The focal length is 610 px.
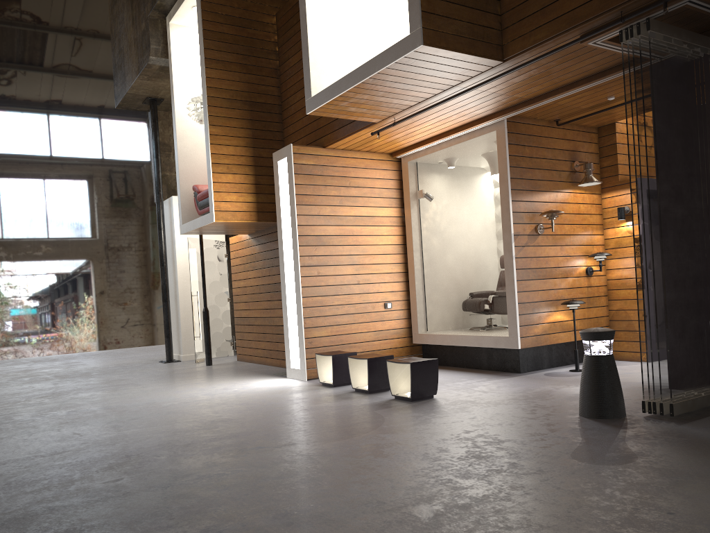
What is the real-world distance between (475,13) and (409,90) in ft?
3.30

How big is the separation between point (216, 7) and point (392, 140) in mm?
3272

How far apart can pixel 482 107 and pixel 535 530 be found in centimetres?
521

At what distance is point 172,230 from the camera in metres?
12.0

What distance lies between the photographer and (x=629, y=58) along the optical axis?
4.71 metres

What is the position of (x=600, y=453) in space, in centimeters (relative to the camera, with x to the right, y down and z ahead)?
(152, 97, 381)

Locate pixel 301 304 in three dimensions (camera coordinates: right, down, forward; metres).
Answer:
(-0.69, 0.09, 7.98)

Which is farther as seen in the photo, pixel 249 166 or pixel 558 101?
pixel 249 166

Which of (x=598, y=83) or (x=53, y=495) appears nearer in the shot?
(x=53, y=495)

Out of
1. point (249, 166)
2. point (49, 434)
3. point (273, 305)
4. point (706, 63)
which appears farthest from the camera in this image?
point (273, 305)

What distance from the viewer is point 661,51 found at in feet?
15.2

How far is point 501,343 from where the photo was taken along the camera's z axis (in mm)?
7405

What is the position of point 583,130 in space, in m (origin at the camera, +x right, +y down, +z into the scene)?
(2.95, -2.16, 7.94)

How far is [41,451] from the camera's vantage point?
4.86 meters

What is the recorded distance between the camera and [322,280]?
321 inches

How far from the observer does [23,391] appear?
8.73 m

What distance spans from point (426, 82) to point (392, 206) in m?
3.00

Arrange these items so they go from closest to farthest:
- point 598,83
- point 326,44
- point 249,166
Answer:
1. point 598,83
2. point 326,44
3. point 249,166

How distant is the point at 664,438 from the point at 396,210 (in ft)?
17.9

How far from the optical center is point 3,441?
5.33 metres

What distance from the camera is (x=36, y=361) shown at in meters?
14.3

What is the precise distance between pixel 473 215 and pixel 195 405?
5.12 metres

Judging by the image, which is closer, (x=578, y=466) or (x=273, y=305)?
(x=578, y=466)
